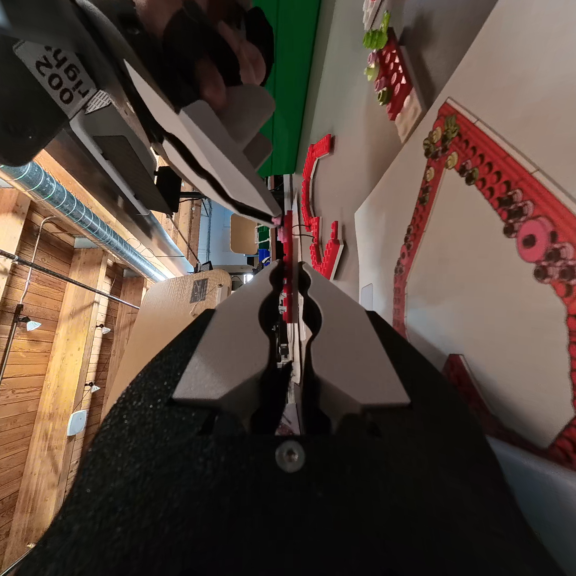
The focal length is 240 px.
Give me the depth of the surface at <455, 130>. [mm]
Somewhere near 90 mm.
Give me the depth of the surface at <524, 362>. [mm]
Somewhere near 65 mm.
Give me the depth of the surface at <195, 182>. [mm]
Somewhere near 165 mm.
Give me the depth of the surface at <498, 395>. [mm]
Somewhere near 72 mm.
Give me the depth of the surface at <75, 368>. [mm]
Somewhere near 2934 mm.
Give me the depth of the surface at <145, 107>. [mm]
Somewhere near 147 mm.
